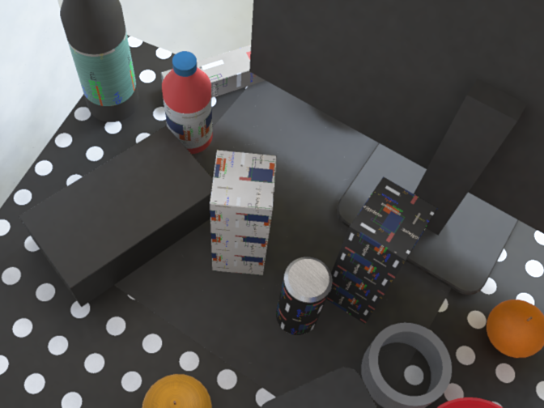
the monitor at (419, 91) depth (from camera): 74 centimetres.
the bottle at (189, 103) depth: 84 centimetres.
the box at (377, 248) camera distance: 67 centimetres.
camera depth of the can at (303, 295): 71 centimetres.
the point at (354, 235) z distance from camera: 68 centimetres.
depth of the point at (163, 158): 86 centimetres.
the point at (275, 62) to the can at (303, 295) dist: 31 centimetres.
